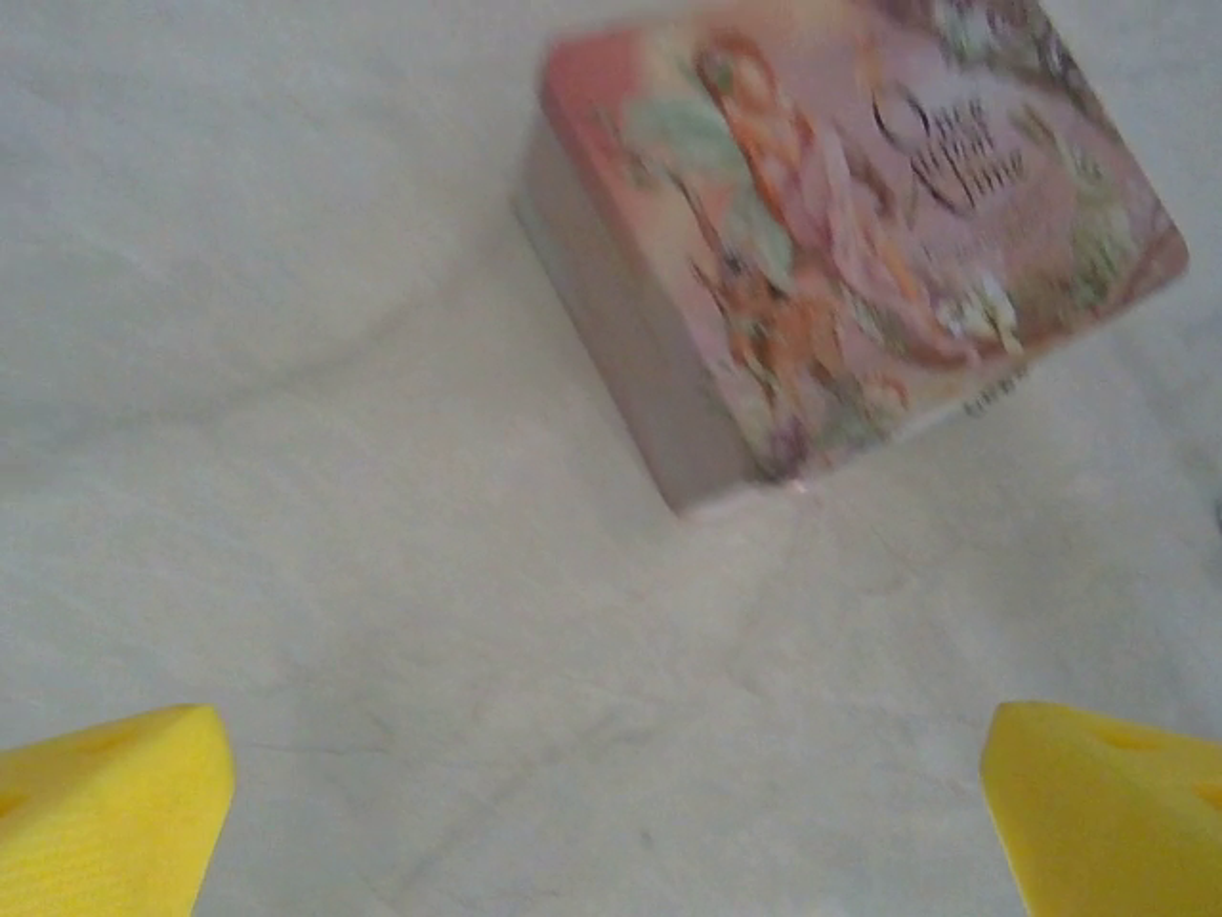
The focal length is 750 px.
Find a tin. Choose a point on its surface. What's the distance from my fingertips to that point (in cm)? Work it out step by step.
Where the fingertips would meet: at (606, 744), depth ≈ 9.3 cm
Tin: at (841, 287), depth ≈ 26.9 cm
Forward = object depth - fingertip depth = 26.9 - 9.3 = 17.6 cm
Right of the fingertips ≈ 8.6 cm
Down from the fingertips ≈ -9.8 cm
Total distance = √(forward² + right² + down²) = √(17.6² + 8.6² + (-9.8)²) = 21.9 cm
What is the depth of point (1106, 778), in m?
0.07
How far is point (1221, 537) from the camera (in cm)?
40.5
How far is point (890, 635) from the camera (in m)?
0.34
